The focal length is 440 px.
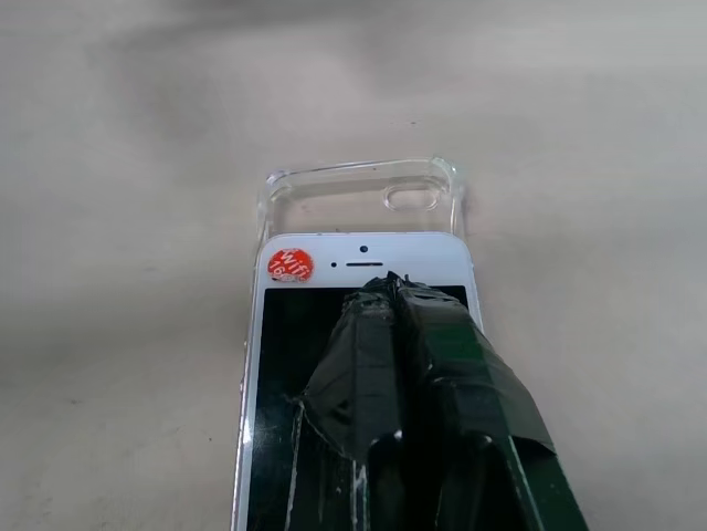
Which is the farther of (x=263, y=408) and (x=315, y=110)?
(x=315, y=110)

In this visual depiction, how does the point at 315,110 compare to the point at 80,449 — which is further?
the point at 315,110

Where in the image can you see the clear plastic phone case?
(359,194)

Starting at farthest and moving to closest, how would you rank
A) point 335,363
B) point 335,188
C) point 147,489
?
point 335,188, point 147,489, point 335,363

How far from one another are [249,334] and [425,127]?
0.08 metres

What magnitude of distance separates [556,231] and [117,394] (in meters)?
0.12

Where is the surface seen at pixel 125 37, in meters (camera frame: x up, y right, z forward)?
(0.076, -0.075, 0.145)

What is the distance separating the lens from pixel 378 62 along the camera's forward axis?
0.471 feet

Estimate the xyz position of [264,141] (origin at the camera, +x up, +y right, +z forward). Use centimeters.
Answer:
(3.7, -2.5, 13.1)

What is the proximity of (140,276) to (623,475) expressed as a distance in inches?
4.89

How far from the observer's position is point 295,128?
0.13 metres

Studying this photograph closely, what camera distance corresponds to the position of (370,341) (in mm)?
68

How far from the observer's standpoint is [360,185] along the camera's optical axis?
12.7cm

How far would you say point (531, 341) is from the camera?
0.11m

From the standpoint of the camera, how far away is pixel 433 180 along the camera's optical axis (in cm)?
12.8

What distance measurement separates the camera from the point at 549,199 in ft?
0.41

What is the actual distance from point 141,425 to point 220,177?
0.225ft

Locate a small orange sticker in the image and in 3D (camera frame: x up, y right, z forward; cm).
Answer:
(289, 266), at (0.0, -1.4, 11.0)

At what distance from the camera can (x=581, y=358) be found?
10.6 centimetres
